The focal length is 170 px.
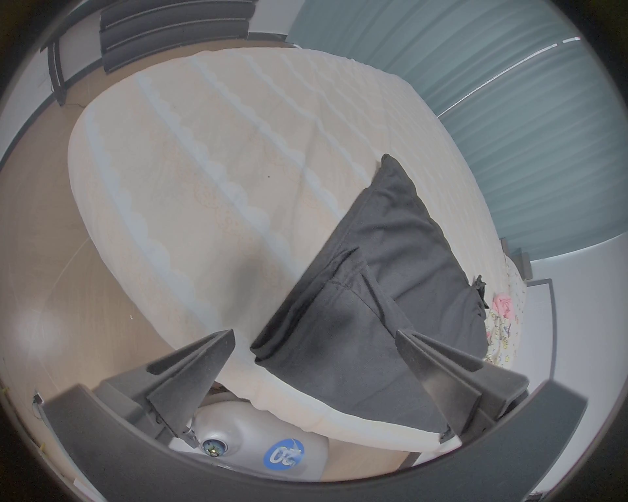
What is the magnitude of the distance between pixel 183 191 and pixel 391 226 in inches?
8.70

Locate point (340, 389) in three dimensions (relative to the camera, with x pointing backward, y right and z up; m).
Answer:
(-0.132, 0.026, -0.131)

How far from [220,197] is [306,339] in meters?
0.134

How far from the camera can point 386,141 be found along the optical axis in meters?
0.267

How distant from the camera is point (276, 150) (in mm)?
158

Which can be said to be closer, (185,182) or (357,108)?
(185,182)

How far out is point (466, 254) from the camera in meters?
0.361

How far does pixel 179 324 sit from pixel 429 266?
12.21 inches

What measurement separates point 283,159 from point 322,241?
92 mm

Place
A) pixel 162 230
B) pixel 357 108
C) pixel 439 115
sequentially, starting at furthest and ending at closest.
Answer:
pixel 439 115 → pixel 357 108 → pixel 162 230

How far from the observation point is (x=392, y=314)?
17.5cm

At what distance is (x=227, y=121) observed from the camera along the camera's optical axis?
139mm

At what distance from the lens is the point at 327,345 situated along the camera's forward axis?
13.4cm

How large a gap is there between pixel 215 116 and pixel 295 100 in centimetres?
12.3

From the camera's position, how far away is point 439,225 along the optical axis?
0.960 feet

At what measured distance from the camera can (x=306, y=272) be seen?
0.483 feet

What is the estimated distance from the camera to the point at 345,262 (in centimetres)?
16.2

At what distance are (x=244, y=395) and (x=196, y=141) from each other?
0.758 feet

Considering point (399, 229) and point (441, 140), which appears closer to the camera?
point (399, 229)

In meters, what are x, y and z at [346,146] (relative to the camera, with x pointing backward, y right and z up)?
(-0.212, 0.047, 0.146)

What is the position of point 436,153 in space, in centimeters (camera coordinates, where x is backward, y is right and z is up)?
(-43.0, 40.5, 32.2)

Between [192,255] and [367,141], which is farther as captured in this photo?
[367,141]

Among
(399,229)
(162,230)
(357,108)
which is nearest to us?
(162,230)
